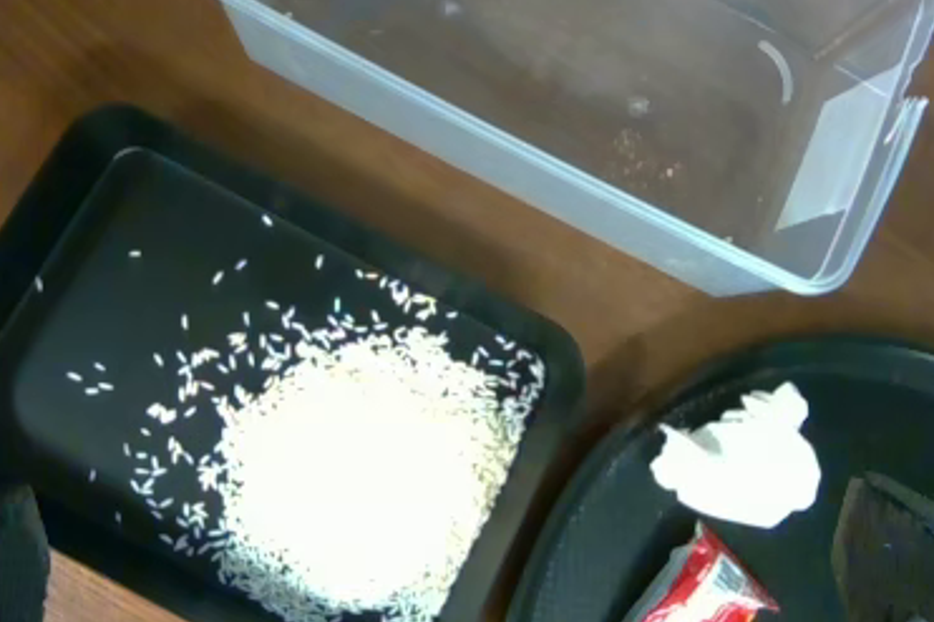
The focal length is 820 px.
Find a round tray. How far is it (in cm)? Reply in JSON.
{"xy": [917, 419], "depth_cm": 43.2}
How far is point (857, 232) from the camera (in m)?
0.35
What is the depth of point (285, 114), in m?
0.44
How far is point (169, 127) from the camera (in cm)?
39.8
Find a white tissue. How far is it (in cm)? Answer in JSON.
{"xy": [738, 469], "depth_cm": 37.9}
